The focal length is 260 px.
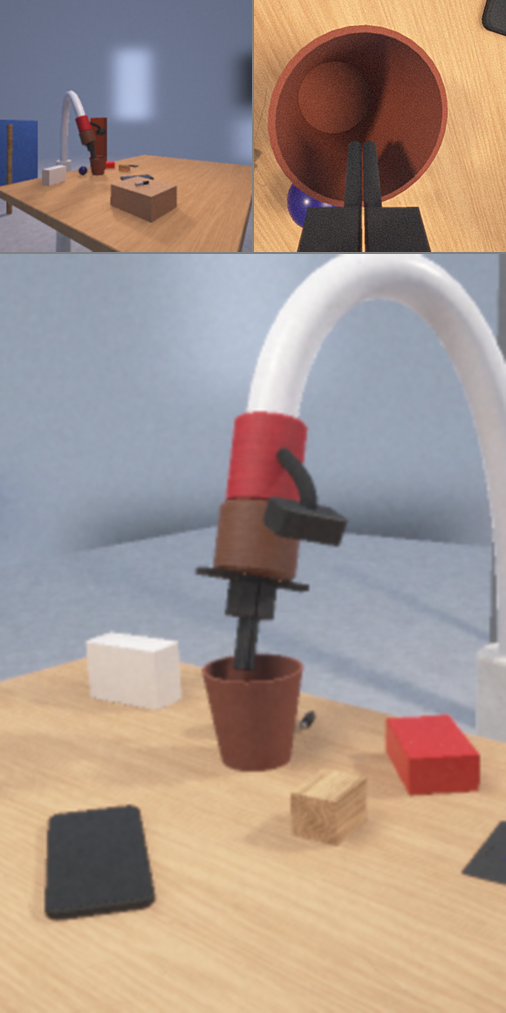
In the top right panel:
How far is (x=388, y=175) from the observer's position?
0.14 meters

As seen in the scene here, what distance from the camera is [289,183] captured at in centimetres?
19.7

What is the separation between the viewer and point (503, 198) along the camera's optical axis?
0.28 m

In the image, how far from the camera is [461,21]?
0.700ft

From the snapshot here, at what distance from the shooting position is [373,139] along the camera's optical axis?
6.89 inches

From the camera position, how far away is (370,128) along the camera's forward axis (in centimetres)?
18.5

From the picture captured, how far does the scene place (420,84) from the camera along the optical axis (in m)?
0.14

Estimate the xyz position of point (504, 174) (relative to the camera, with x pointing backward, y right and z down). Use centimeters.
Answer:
(-27.0, 12.2, 4.7)

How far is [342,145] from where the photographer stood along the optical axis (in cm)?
17.8

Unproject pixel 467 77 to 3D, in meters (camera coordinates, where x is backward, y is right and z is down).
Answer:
(-0.228, 0.074, -0.042)

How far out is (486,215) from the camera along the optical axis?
27.5 cm
